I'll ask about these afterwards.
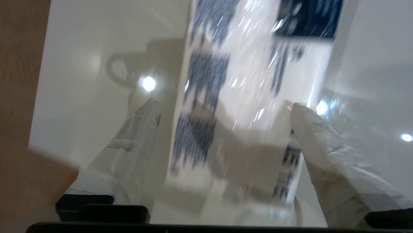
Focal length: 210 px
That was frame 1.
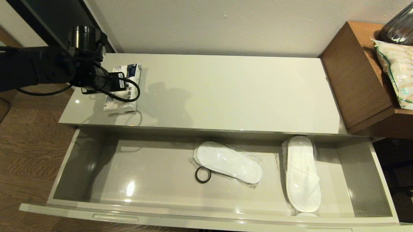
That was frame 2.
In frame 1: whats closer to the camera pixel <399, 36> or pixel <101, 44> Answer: Pixel <399, 36>, by the look of it.
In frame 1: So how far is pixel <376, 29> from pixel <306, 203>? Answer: The distance is about 176 millimeters.
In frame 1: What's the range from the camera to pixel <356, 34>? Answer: It's about 189 millimeters away.
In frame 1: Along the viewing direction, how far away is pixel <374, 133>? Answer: About 197 millimeters from the camera.
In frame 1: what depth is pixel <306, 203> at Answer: 212 millimeters, roughly.
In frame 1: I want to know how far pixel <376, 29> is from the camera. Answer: Looks like 185 millimeters.
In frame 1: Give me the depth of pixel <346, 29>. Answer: 190 millimeters or so.
